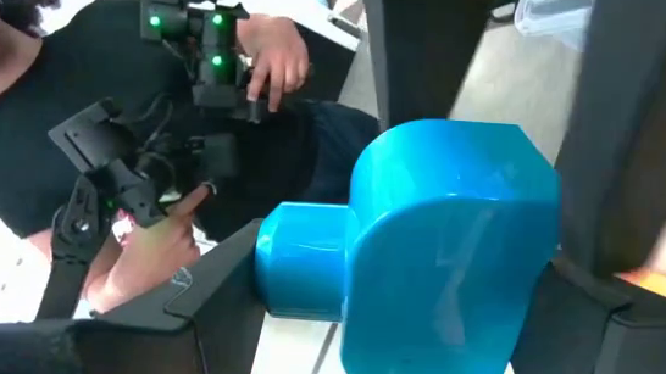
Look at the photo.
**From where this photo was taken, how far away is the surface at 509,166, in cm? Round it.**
about 7 centimetres

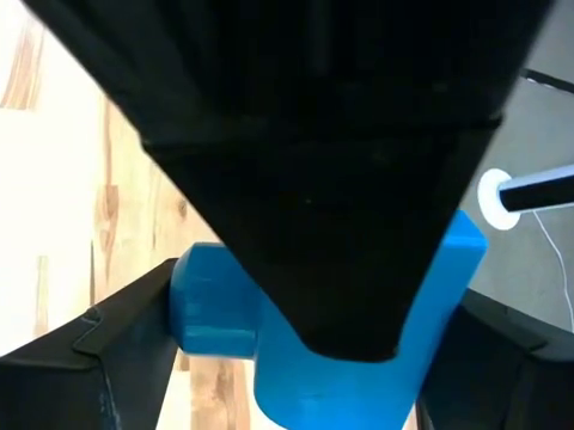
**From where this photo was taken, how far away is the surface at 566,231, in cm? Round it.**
about 219 centimetres

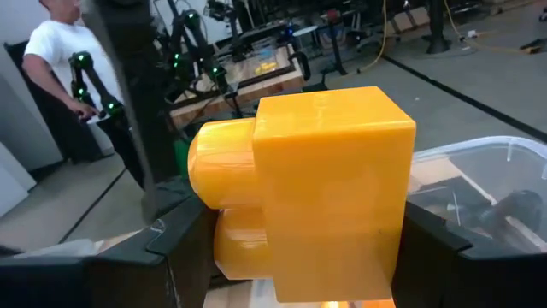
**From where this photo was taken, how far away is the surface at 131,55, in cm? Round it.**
about 29 centimetres

